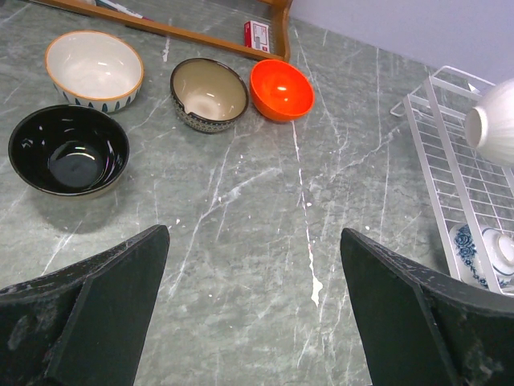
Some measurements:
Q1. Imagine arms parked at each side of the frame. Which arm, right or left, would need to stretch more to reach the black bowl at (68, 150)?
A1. Right

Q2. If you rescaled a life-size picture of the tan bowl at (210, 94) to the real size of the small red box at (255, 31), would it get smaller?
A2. Yes

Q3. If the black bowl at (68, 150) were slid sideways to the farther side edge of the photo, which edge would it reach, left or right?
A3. Right

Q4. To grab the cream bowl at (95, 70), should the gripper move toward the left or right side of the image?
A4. Left

